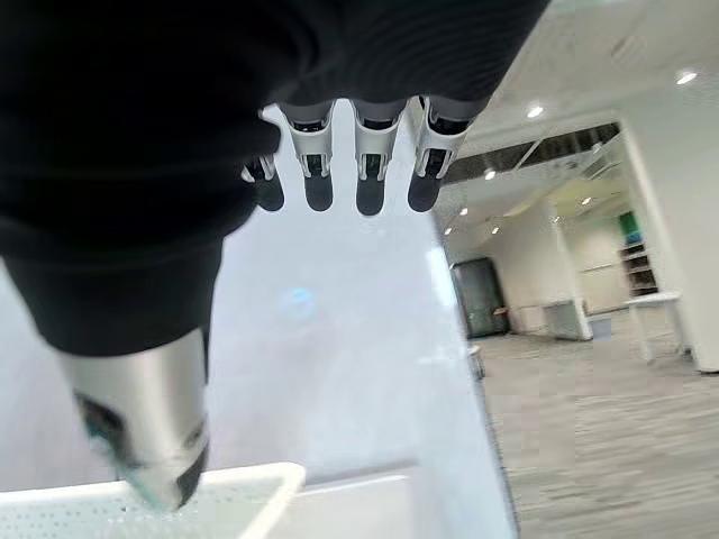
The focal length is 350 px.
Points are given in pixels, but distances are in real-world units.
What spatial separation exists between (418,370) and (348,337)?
0.440 feet

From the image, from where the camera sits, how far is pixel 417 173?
147 millimetres

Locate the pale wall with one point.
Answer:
[338, 372]

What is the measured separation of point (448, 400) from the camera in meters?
0.598

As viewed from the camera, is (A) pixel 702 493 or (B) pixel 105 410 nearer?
(B) pixel 105 410

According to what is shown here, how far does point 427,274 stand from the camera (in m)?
0.652

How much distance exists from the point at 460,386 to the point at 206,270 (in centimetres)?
60.4

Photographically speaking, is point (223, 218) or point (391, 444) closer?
point (223, 218)

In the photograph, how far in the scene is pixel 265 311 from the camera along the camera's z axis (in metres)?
0.665

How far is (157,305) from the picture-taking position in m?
0.076

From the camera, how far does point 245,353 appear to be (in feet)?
2.138

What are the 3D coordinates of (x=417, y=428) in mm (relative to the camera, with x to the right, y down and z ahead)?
(127, 241, 592)

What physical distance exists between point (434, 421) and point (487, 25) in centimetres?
60.9

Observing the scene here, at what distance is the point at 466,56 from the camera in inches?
2.71

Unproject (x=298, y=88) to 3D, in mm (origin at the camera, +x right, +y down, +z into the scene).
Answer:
(-9, -39, 71)

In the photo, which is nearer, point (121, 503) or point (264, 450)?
point (121, 503)

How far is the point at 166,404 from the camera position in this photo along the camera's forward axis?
9.0 centimetres

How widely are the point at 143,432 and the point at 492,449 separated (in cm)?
63.1
